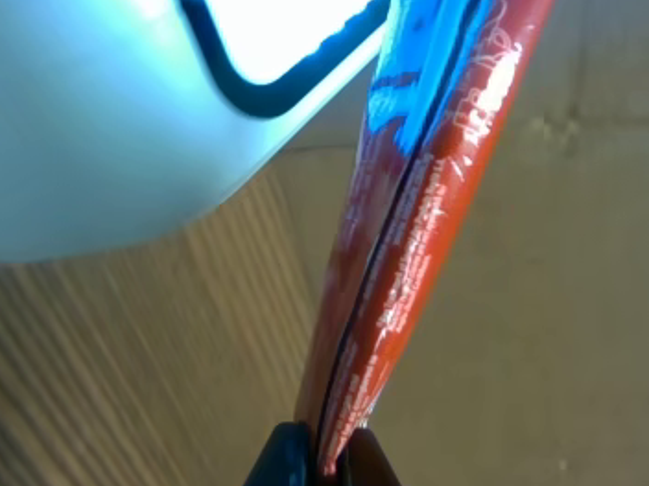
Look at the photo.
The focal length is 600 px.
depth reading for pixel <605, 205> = 23.1 cm
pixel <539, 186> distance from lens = 23.5 cm
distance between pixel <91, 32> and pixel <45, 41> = 0.6 cm
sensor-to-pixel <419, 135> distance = 7.5 cm
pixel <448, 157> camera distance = 7.4 cm
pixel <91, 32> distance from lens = 8.1 cm
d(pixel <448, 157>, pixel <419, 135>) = 0.5 cm
